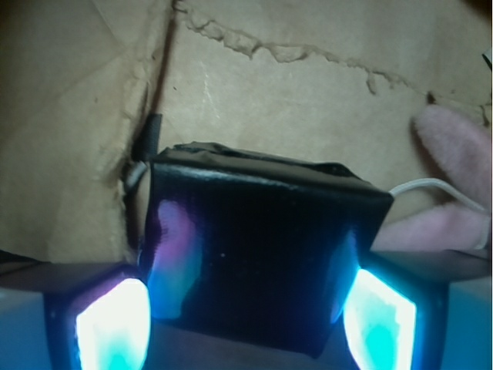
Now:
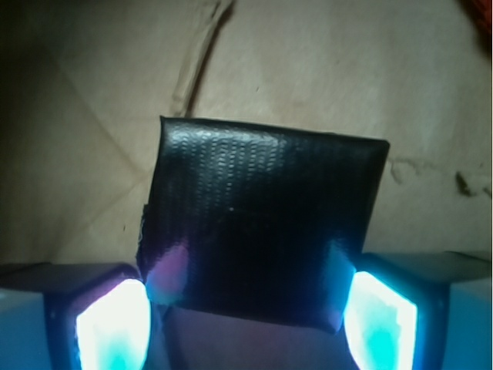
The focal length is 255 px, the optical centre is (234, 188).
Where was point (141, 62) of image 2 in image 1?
out of view
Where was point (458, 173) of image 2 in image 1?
[430, 93]
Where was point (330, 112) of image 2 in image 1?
[317, 18]
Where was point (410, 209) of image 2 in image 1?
[380, 120]
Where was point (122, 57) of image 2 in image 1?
out of view
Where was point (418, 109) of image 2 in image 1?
[399, 29]
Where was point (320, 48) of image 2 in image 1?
out of view
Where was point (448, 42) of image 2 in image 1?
out of view
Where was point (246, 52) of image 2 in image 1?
out of view
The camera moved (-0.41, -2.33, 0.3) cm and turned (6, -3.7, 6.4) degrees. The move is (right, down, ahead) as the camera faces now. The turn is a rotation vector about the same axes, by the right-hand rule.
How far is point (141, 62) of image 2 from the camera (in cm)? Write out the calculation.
Match in image 1: out of view, so can't triangulate
Estimated depth ≈ 8.0 cm
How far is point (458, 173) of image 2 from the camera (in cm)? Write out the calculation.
Match in image 1: (430, 93)
Lens distortion: too large to triangulate
Estimated depth ≈ 6.8 cm
